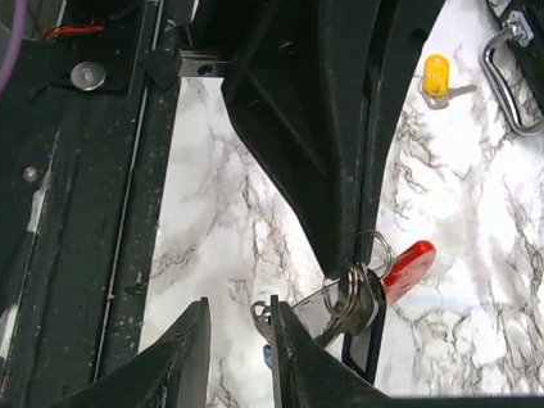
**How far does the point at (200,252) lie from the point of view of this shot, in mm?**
Depth: 390 mm.

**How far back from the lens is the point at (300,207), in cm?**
About 19 cm from the camera.

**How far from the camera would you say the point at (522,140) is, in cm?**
It's roughly 46 cm from the lens.

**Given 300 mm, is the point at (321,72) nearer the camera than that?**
Yes

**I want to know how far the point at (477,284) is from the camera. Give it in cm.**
Somewhere near 40 cm.

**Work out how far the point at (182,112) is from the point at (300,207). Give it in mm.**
roughly 279 mm

